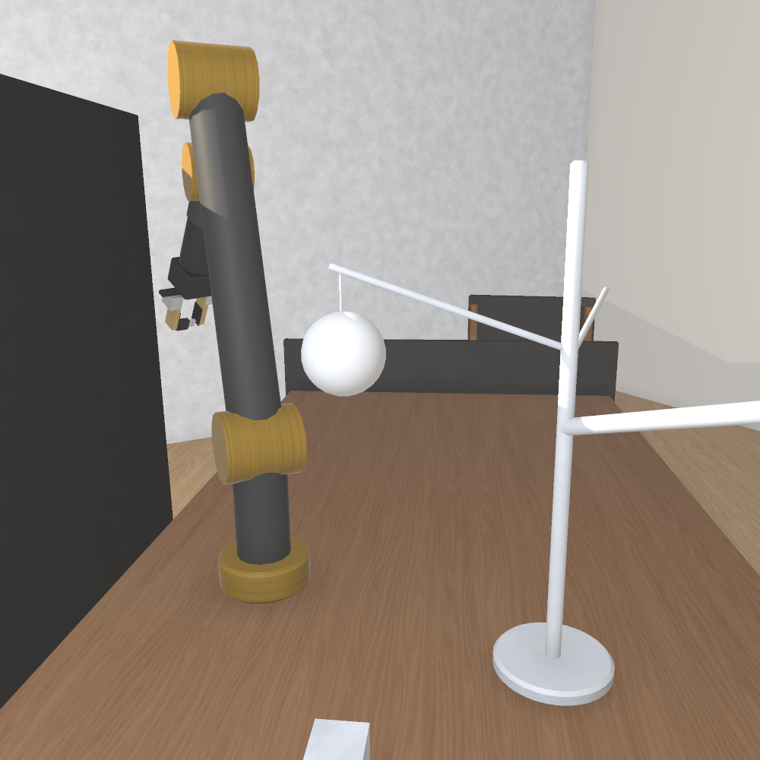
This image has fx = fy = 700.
**Could you estimate how far the ball at <343, 353> is from the camera?**
50.0 cm

**Give me the direct distance from the ball at <343, 353> to the point at <525, 644>.**
31.7 cm

**What's the depth of the point at <703, 642> in this frame?**
63.7 cm

**Is the point at <187, 55> or is the point at <546, 743> the farther one from the camera?**
the point at <187, 55>

**From the camera, how far is the point at <525, 644>?**
61.3 cm

**Looking at this photo, would you say the point at <694, 197> is nearer to the camera than the point at <217, 546>?**
no

